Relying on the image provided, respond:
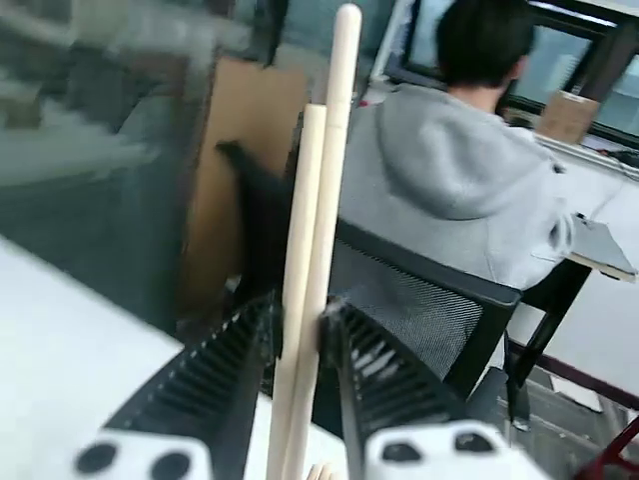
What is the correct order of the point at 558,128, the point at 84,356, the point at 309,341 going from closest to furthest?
the point at 309,341, the point at 84,356, the point at 558,128

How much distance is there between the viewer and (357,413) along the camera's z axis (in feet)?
0.288

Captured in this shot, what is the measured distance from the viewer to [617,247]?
1.541 m

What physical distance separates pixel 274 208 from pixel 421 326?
261mm

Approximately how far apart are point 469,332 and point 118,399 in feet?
1.350

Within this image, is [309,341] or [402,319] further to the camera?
[402,319]

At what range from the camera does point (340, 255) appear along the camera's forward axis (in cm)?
63.9

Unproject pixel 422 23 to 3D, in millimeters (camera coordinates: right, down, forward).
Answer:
(363, -843, 1761)

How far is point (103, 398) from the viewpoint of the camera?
0.449m

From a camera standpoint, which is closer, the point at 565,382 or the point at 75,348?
the point at 75,348

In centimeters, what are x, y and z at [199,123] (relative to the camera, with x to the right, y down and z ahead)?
(-31.8, -28.4, 110.1)

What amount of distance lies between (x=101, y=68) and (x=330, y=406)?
724 mm

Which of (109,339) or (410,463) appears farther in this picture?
(109,339)

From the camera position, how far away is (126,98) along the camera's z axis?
89.7 cm

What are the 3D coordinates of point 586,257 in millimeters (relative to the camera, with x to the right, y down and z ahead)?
(769, 51, 1355)

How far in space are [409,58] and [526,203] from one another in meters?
1.277

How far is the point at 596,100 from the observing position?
1.731m

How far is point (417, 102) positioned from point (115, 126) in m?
0.592

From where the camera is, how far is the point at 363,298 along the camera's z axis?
662 millimetres

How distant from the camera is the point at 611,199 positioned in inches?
67.81

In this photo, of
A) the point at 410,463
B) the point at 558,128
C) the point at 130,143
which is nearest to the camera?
the point at 410,463

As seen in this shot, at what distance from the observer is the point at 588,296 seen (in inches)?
70.61

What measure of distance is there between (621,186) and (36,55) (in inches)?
72.70
